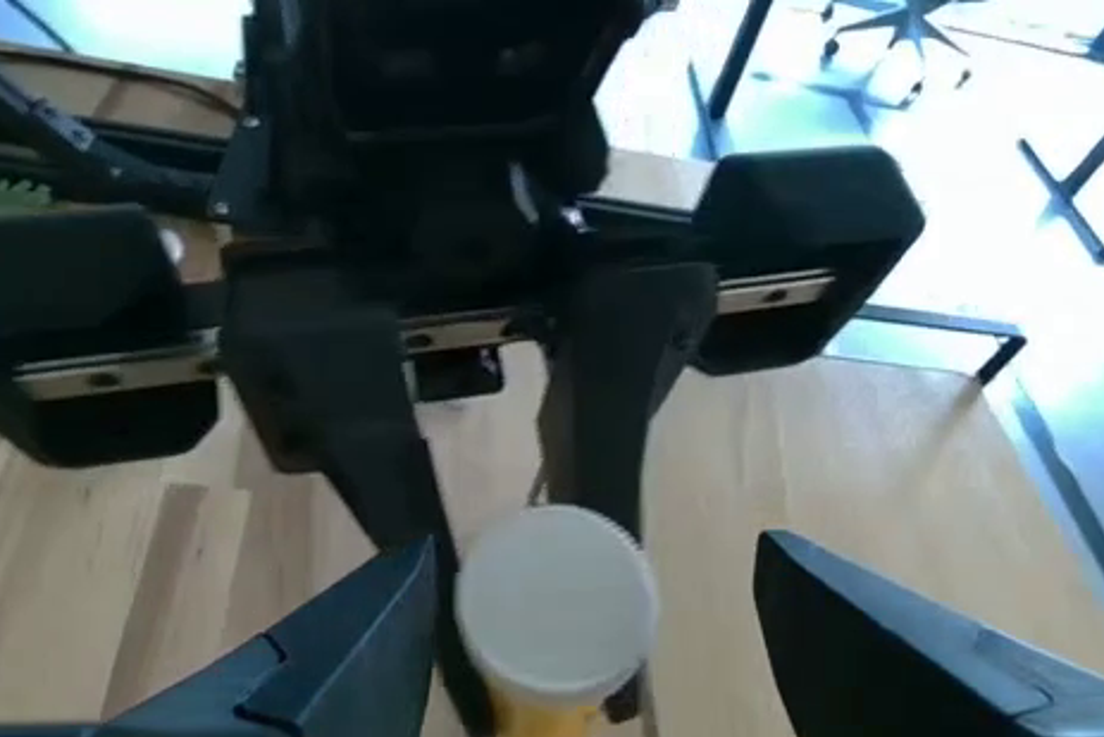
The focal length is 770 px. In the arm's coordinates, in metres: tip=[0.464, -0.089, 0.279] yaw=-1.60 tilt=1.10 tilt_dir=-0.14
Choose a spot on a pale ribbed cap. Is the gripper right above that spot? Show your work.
Pale ribbed cap: pixel (554, 580)
Where the gripper would land: (610, 561)
Error right in the image ≈ -0.008 m
Error up in the image ≈ -0.004 m
Image right, in the arm's axes = (cos(yaw), sin(yaw)) = (cos(-1.60), sin(-1.60)) = (-0.029, -1.000)
Image up, in the arm's axes = (-sin(yaw), cos(yaw)) = (1.000, -0.029)
Move = error right · image right + error up · image up = -0.008 · (-0.029, -1.000) + (-0.004) · (1.000, -0.029) = (-0.004, 0.008) m
Target = tip + move = (0.464, -0.089) + (-0.004, 0.008) = (0.460, -0.081) m
Length of the move = √((-0.004)² + 0.008²) = 0.009 m
Lined up (within 0.02 m)? 0.009 < 0.02, so yes
